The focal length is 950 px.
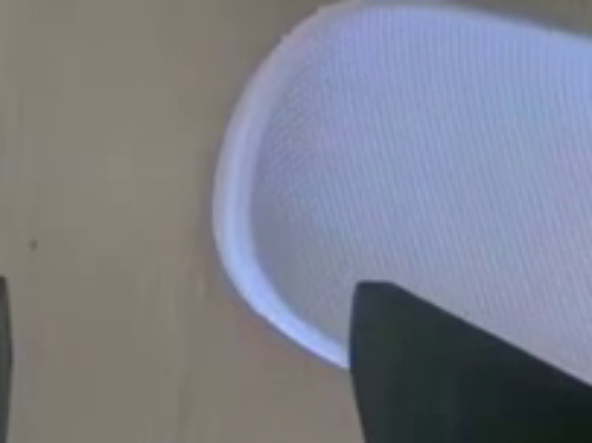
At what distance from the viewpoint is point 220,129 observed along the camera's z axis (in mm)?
216

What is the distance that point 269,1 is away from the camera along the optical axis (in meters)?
0.220

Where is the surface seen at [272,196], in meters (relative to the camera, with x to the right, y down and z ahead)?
(-0.006, -0.005, 0.208)

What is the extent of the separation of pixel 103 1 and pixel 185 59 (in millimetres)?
23

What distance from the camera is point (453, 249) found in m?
0.220

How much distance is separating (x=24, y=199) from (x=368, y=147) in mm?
77

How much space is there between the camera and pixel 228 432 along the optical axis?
0.212 m

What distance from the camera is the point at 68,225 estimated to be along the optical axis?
210 millimetres

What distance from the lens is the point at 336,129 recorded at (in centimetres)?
21.3

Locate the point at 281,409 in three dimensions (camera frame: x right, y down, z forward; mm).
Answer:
(-4, 41, 214)

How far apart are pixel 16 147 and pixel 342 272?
0.255 ft

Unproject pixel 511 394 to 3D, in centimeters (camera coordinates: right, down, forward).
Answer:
(1.7, 1.4, 8.3)

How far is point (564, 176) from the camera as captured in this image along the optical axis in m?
0.224

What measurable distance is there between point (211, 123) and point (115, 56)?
2.7 cm

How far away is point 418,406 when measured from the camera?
0.094 meters

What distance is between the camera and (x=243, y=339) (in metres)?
0.214
